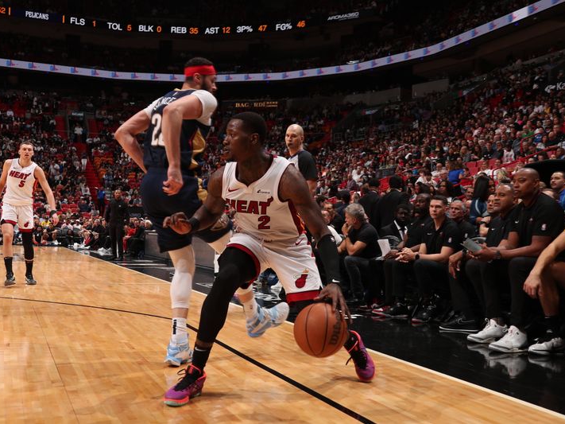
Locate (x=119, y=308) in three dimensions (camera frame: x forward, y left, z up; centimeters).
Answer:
(576, 175, -103)

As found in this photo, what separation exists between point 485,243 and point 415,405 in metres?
2.77

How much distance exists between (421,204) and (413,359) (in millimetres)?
2514

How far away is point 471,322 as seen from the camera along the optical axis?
5129mm

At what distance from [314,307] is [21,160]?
5888 mm

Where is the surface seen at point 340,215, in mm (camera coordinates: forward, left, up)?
(7907, -845, -46)

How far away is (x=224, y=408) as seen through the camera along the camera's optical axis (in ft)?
8.83

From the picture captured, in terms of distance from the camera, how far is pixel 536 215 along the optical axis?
435 centimetres

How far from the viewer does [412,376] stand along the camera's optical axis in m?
3.41

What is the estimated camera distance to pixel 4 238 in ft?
23.8

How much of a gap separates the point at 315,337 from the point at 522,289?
2.28m

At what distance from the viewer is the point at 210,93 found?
12.3 ft

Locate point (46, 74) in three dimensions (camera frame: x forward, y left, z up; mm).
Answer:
(33194, 14625, 8519)

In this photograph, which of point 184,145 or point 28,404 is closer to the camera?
point 28,404

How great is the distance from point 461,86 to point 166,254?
58.4 ft

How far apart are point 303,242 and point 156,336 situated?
5.92 feet

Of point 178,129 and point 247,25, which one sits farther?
point 247,25

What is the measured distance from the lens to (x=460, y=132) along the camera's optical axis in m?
19.4

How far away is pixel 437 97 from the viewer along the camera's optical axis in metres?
25.9

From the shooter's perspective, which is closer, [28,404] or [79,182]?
[28,404]

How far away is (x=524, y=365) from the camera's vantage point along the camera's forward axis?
377 cm

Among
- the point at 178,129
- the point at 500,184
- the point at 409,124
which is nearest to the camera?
the point at 178,129

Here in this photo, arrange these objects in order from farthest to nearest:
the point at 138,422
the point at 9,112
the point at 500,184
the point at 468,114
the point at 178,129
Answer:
the point at 9,112 → the point at 468,114 → the point at 500,184 → the point at 178,129 → the point at 138,422
